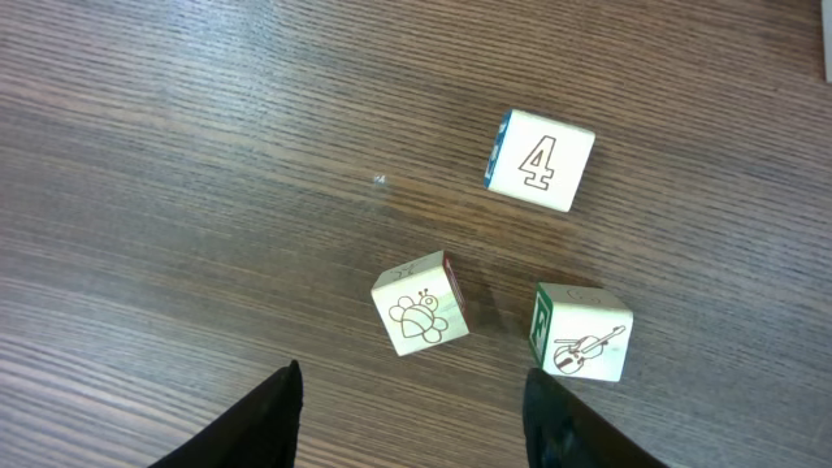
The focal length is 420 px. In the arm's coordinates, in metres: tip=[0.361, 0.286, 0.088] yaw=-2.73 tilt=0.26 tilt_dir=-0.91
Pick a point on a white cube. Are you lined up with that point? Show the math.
White cube: pixel (541, 147)
Spot straight below the gripper: (424, 292)
Error right in the image ≈ 0.041 m
Error up in the image ≈ 0.055 m
Image right, in the arm's axes = (cos(yaw), sin(yaw)) = (cos(-2.73), sin(-2.73)) = (-0.916, -0.400)
Image up, in the arm's axes = (-sin(yaw), cos(yaw)) = (0.400, -0.916)
Move = error right × image right + error up × image up = 0.041 × (-0.916, -0.400) + 0.055 × (0.400, -0.916) = (-0.016, -0.067) m
Target = tip + move = (0.361, 0.286) + (-0.016, -0.067) = (0.345, 0.219) m
Length of the move = √((-0.016)² + (-0.067)²) = 0.069 m
Lined up (within 0.02 m)? 0.069 ≥ 0.02, so no
